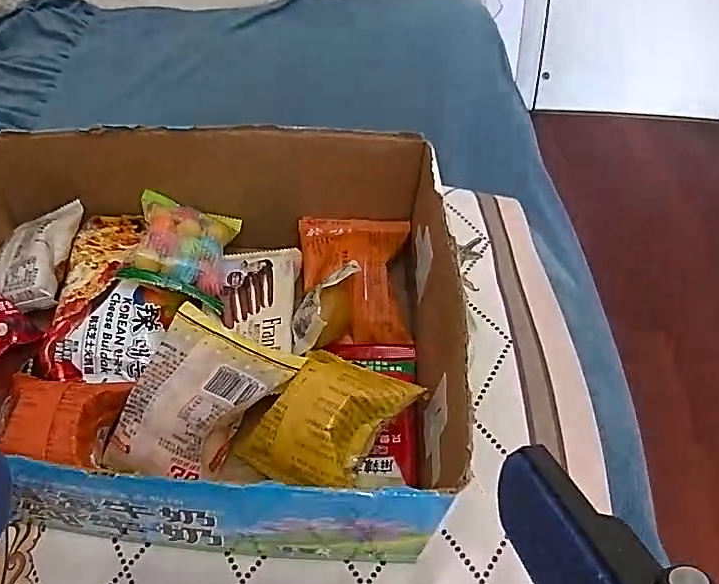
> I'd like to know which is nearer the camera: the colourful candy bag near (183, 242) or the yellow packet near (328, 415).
The yellow packet.
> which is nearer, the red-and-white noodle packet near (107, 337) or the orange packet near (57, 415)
The orange packet.
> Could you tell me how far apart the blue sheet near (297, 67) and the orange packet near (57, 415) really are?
0.965 m.
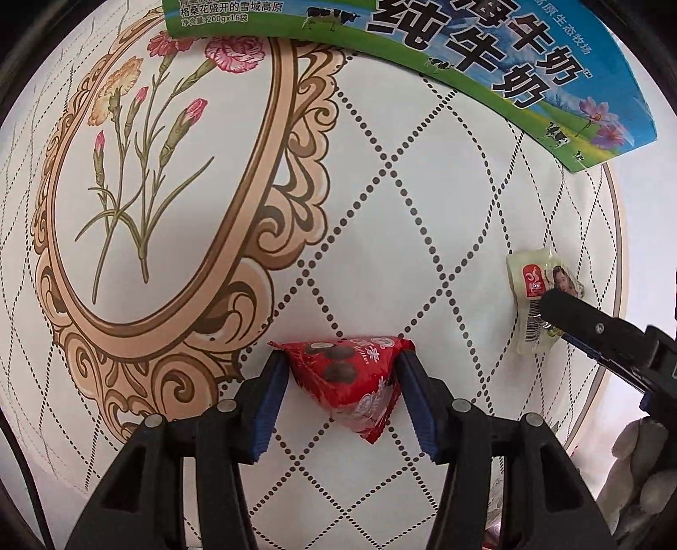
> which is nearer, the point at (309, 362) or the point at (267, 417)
The point at (267, 417).
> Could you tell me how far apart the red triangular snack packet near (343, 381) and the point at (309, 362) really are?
0.016 m.
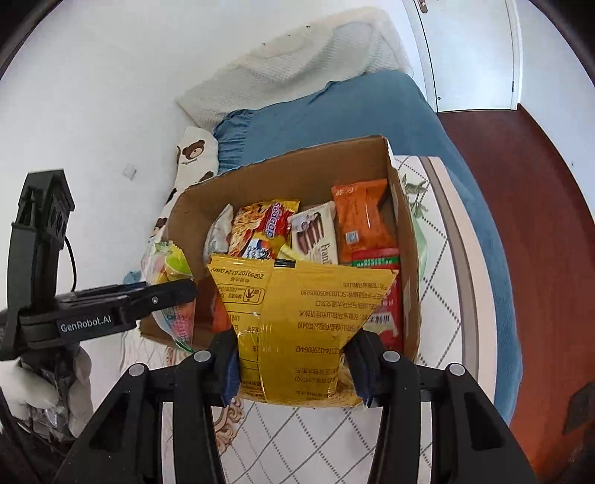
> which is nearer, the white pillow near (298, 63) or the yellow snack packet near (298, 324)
The yellow snack packet.
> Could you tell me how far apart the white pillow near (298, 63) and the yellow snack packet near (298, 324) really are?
1.347 m.
